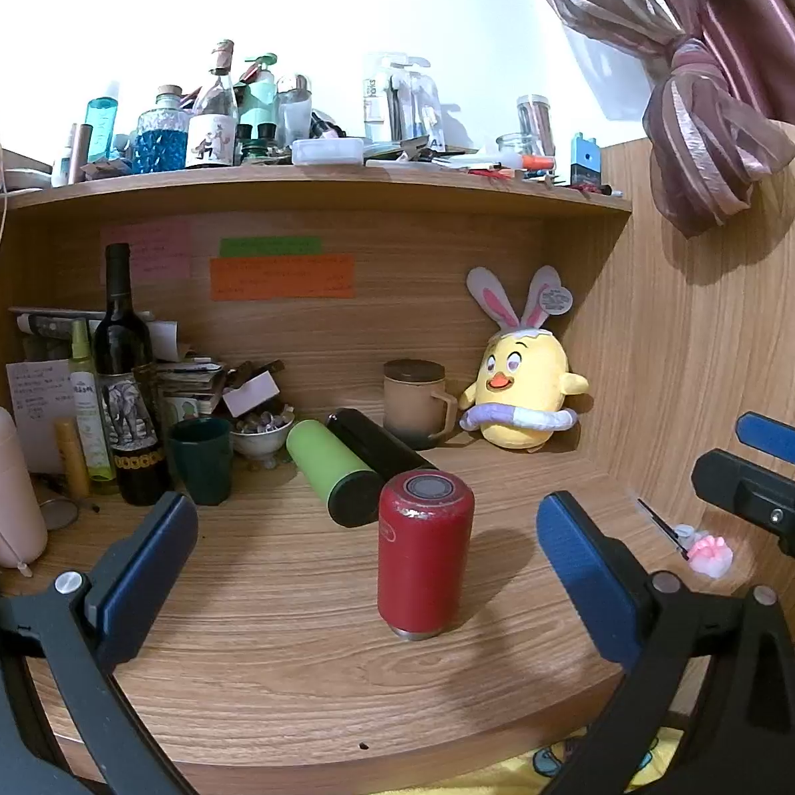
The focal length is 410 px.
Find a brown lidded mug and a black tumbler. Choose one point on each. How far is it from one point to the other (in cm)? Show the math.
Brown lidded mug: at (416, 402), depth ~ 56.5 cm
Black tumbler: at (382, 445), depth ~ 48.2 cm
Difference in the image plane ~ 6.9 cm
Depth difference = 56.5 - 48.2 = 8.3 cm
Straight-line distance = sqrt(difference in the image plane**2 + depth difference**2) = sqrt(6.9**2 + 8.3**2) = 10.8 cm
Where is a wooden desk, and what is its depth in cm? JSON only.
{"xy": [268, 649], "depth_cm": 25.1}
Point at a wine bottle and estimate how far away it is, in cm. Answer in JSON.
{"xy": [128, 388], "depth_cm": 38.0}
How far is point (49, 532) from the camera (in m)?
0.335
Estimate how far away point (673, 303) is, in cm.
36.9
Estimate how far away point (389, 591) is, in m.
0.251
